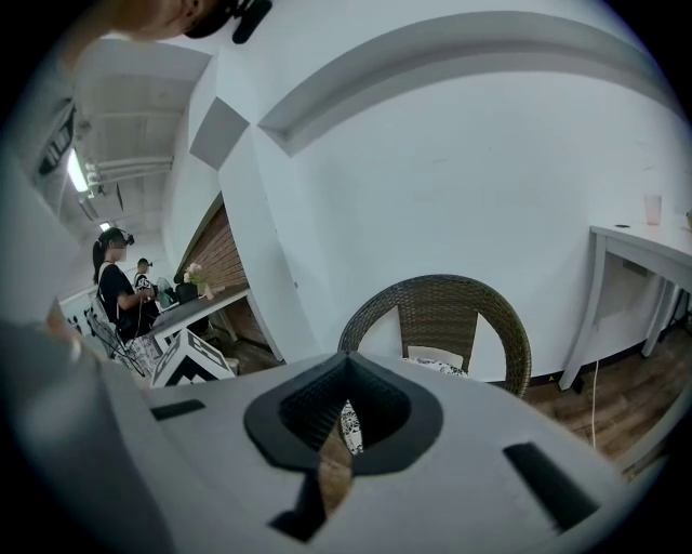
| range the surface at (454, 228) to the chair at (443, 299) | 23.4 centimetres |
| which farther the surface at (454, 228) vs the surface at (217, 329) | The surface at (217, 329) |
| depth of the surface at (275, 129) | 58.7 centimetres |
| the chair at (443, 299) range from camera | 48.8 centimetres |
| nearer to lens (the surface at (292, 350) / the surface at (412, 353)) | The surface at (412, 353) |
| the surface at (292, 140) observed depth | 63.6 centimetres |
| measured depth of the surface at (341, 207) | 63.9 centimetres |
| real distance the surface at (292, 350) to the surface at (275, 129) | 113.7 centimetres |
